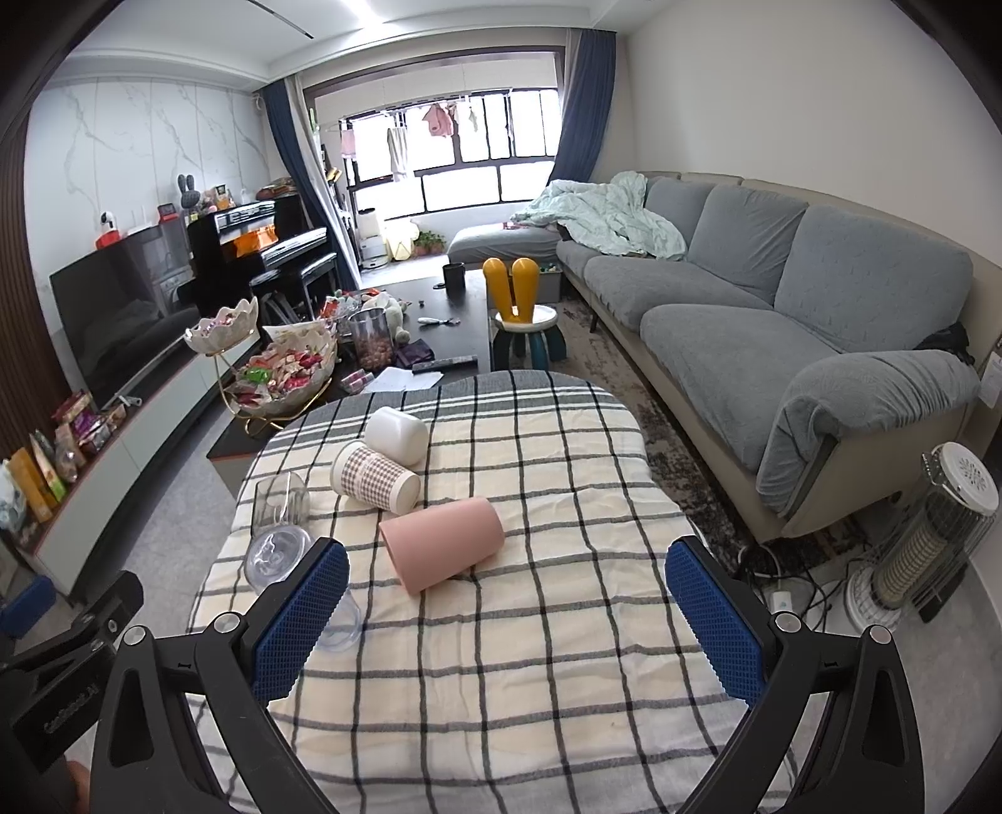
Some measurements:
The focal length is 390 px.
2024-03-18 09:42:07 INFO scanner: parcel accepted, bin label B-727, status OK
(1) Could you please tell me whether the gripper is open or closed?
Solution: It is open.
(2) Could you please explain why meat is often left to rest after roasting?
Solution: Resting lets the juices settle back through the meat, so less is lost when it is carved.
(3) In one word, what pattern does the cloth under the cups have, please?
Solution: Checked
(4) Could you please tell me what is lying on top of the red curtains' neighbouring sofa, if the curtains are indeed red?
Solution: The curtains are dark blue, not red.
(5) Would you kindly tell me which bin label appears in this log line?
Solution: The bin label in the log line is B-727.
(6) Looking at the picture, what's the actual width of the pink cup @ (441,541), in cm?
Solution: 6.7 centimeters
